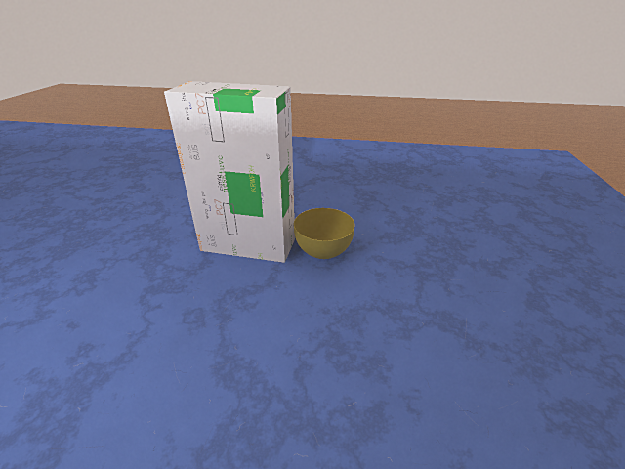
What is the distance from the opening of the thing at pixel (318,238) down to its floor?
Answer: 4.6 centimetres
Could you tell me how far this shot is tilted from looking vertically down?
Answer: 55°
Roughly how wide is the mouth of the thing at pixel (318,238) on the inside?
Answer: 9.0 centimetres
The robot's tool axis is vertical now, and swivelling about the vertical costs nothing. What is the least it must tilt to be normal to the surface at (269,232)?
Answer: 90°
